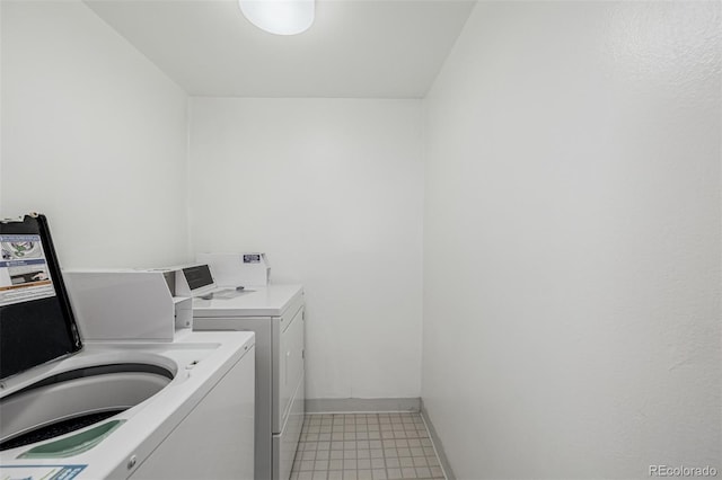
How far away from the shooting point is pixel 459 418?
1637 millimetres

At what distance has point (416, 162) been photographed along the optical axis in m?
2.52

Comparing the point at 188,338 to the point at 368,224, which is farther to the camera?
the point at 368,224

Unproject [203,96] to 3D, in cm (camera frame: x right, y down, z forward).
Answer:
(-126, -115, 247)

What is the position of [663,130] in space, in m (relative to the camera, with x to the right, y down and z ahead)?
(0.56, -0.20, 0.57)

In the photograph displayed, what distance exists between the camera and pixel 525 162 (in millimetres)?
1043

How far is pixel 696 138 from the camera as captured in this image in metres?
0.52

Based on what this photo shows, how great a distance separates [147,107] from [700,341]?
259 centimetres

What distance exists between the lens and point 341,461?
6.31 ft

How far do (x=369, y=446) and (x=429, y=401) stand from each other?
0.52 meters

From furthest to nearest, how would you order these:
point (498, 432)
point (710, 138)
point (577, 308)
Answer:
point (498, 432) > point (577, 308) > point (710, 138)

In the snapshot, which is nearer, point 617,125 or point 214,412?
point 617,125

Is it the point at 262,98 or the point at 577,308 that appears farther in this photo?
the point at 262,98

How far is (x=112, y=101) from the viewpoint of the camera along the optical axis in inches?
64.7

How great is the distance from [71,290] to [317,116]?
6.28 ft

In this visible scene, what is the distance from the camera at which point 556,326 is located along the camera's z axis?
2.85 feet

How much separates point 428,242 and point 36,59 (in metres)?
2.26

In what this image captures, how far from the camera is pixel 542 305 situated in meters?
0.94

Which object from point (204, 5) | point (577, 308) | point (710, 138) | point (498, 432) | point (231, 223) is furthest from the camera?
point (231, 223)

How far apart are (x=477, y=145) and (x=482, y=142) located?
0.05 metres

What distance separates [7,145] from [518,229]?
1.89 metres

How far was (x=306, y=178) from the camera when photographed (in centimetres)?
248

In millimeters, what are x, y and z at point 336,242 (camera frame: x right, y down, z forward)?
(-196, 23, 2498)
